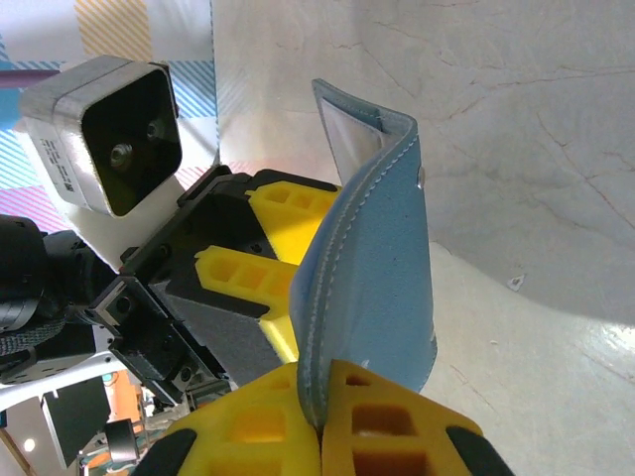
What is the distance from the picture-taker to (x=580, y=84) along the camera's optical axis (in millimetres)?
131

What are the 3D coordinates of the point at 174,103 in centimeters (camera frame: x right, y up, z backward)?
(-5.3, 5.2, -14.9)

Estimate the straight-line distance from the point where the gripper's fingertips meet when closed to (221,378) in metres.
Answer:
0.093

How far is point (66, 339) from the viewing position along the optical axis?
9.18 inches

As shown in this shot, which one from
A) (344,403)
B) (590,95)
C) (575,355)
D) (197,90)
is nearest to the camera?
(344,403)

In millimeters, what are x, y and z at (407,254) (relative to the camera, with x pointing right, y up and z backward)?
(27, -4, -114)

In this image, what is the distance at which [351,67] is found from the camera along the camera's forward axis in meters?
0.249

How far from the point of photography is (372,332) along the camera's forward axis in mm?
111

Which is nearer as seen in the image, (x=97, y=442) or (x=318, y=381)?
(x=318, y=381)

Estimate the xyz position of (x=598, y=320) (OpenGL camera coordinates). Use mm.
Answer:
(104, -30, -140)

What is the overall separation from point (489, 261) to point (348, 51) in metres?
0.159

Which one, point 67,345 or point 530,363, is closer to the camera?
point 530,363

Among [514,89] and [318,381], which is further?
[514,89]

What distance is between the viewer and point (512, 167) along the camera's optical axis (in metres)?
0.160

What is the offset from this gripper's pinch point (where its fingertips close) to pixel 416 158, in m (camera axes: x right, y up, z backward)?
(0.026, 0.057, -0.013)

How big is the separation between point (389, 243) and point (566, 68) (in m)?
0.095

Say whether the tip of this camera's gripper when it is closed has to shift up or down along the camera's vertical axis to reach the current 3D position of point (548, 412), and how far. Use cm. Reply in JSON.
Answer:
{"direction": "down", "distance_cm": 4.0}

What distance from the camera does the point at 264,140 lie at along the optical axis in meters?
0.420

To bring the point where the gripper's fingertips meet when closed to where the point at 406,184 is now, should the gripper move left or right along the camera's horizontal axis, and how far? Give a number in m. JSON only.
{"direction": "right", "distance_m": 0.023}

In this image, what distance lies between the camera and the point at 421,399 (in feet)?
0.235

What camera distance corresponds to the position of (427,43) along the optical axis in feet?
0.616

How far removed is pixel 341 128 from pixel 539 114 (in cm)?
7.8

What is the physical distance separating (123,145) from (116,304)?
0.059m

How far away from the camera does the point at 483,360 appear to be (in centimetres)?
19.5

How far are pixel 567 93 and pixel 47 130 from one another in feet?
0.573

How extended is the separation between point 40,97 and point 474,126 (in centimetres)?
16.5

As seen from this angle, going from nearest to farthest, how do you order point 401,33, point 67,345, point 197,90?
point 401,33 → point 67,345 → point 197,90
